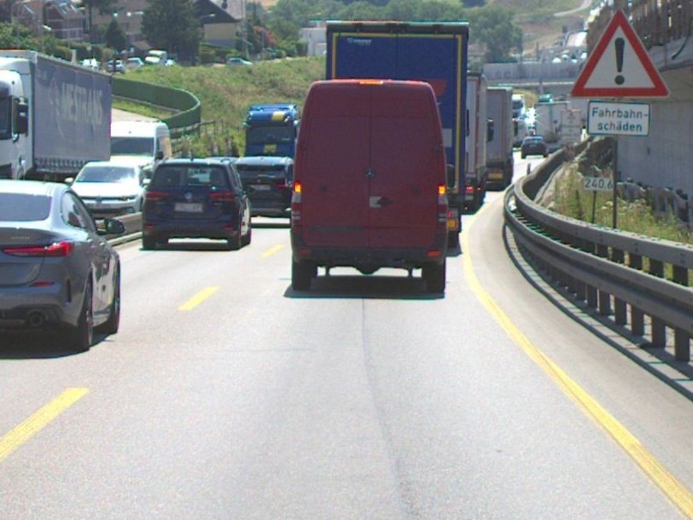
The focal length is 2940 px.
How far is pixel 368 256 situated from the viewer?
1411 inches

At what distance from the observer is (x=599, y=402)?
769 inches

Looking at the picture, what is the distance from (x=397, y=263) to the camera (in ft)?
122

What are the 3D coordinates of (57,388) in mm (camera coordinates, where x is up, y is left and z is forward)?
(-888, 2014, 20521)

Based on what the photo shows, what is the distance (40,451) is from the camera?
15.8 m

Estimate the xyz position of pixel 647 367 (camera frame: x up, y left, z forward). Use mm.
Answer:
(-846, -2387, 23273)

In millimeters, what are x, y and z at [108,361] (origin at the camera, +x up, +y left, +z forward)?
(-798, 1888, 23278)

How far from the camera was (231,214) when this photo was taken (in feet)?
171

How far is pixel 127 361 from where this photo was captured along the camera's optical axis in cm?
2327

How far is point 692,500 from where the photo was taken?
548 inches

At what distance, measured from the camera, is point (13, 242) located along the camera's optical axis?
77.0 ft

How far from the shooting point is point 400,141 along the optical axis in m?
35.7
